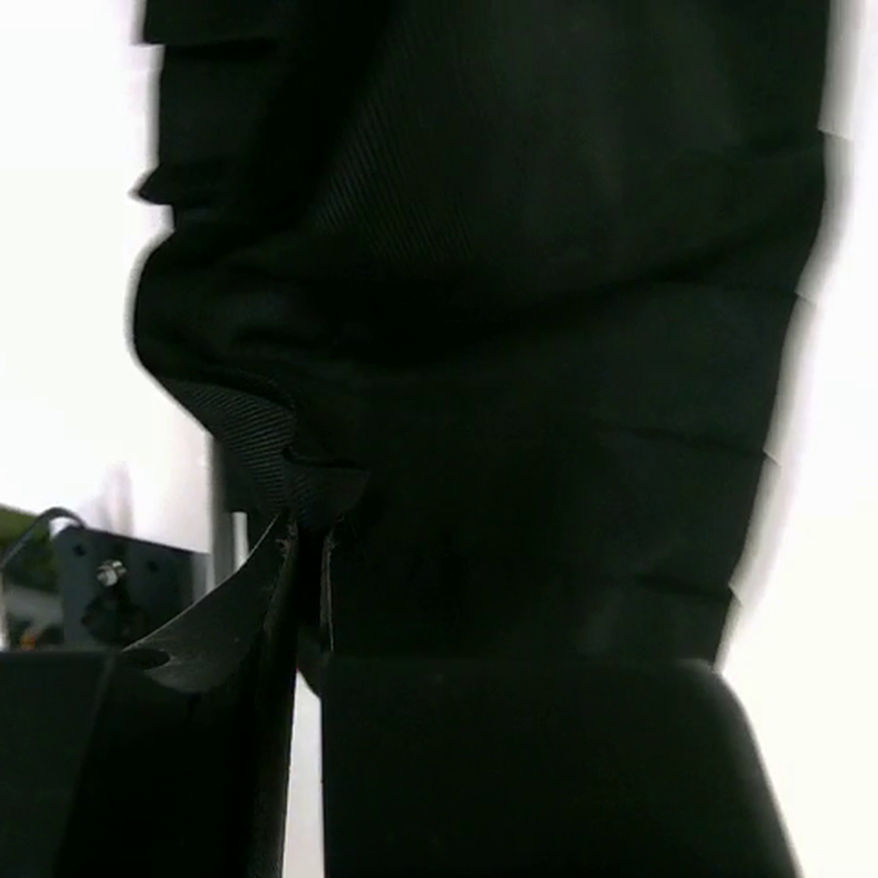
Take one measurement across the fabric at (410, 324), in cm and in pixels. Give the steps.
Physical size: about 23.0 cm
Opposite edges: (134, 320), (787, 330)
Apparent size = sqrt((787 - 134)^2 + (330 - 320)^2) = 653 px
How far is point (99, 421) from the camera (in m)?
0.32
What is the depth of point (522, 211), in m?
0.23
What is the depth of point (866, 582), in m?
0.25
